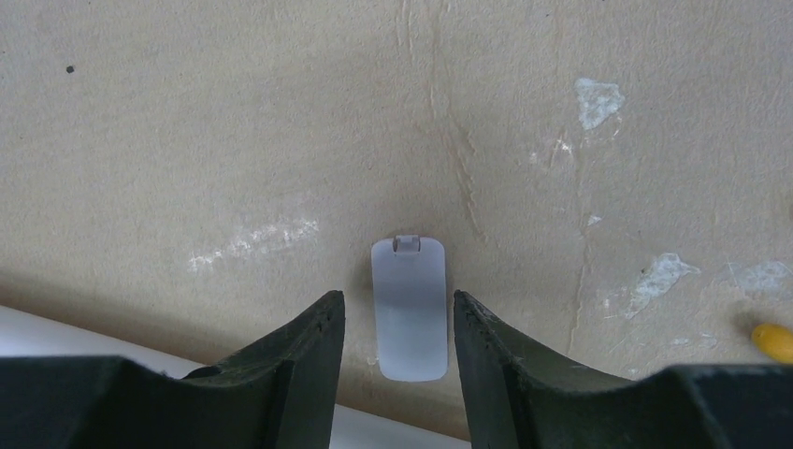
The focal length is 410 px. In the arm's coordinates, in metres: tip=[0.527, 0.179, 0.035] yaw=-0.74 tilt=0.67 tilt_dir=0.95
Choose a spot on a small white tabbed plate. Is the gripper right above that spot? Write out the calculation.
Small white tabbed plate: at (409, 256)
Going straight down, the gripper lands at: (401, 294)
Gap right in the image: about 0.004 m
Gap up in the image: about 0.015 m
Image right, in the arm's axes = (cos(yaw), sin(yaw)) = (cos(-0.74), sin(-0.74)) = (0.738, -0.674)
Image up, in the arm's axes = (-sin(yaw), cos(yaw)) = (0.674, 0.738)
Move = gap right * image right + gap up * image up = 0.004 * (0.738, -0.674) + 0.015 * (0.674, 0.738) = (0.013, 0.008) m
Goal = tip + move = (0.527, 0.179) + (0.013, 0.008) = (0.540, 0.187) m
Length of the move = sqrt(0.013^2 + 0.008^2) = 0.015 m
Lined up (within 0.02 m)? 0.015 < 0.02, so yes
